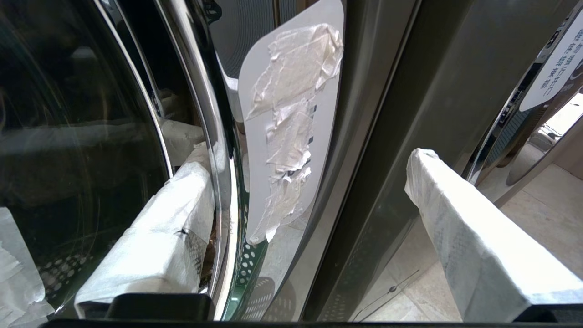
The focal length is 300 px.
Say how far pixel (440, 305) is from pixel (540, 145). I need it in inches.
17.0 in.
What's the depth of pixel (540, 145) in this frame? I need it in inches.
17.6 in.
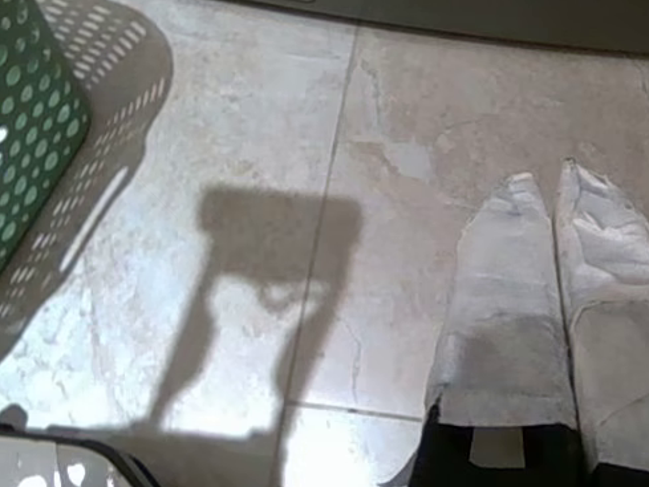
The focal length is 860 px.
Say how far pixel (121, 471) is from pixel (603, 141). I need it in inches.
20.7 in.
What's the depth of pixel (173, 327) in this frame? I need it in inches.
31.8 in.
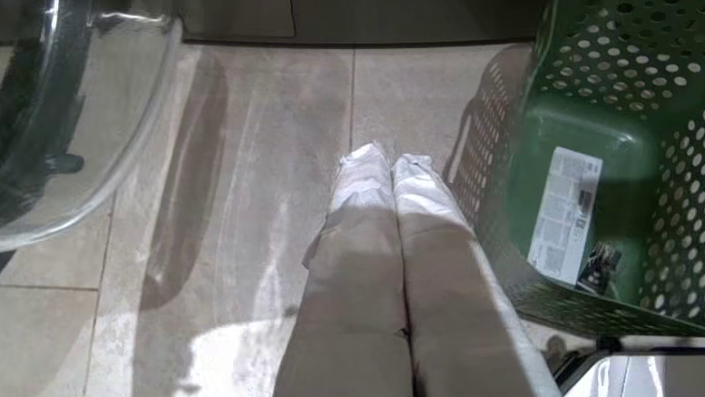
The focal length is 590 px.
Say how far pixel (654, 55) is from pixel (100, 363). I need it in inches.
31.4 in.
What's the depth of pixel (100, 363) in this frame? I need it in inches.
29.5 in.
